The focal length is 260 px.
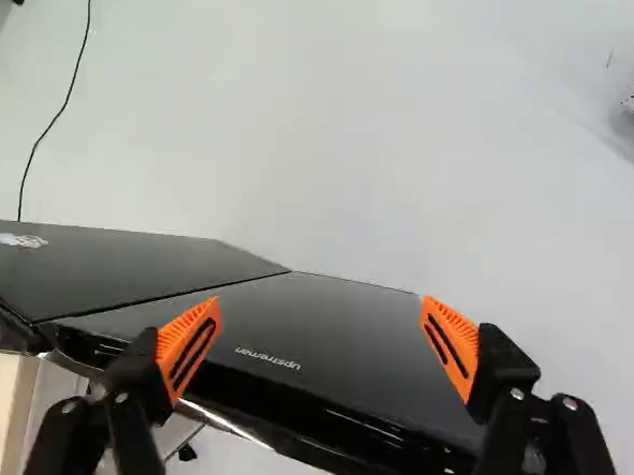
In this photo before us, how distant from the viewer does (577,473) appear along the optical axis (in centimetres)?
7.3

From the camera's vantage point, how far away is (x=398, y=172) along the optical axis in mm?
957

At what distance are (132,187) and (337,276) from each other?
1.105 m

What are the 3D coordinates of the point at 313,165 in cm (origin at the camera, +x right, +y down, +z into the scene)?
(-1.3, -28.7, 104.0)

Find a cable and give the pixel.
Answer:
[57,114]

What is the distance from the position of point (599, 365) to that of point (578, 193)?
54.6cm

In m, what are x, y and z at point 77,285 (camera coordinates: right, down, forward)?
(-0.332, 0.067, 0.352)

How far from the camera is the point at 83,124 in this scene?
140.2cm

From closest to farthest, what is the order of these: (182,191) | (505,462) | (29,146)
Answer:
(505,462) → (182,191) → (29,146)

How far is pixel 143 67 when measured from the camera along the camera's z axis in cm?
132.0

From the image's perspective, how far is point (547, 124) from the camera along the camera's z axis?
0.848m

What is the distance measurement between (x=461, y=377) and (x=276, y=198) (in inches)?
39.57

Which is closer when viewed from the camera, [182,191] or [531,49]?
[531,49]

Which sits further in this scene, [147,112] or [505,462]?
[147,112]

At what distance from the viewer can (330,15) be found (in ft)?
3.524

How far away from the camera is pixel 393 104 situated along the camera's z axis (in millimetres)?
981

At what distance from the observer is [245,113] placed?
1145mm

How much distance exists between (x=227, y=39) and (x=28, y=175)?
1436mm
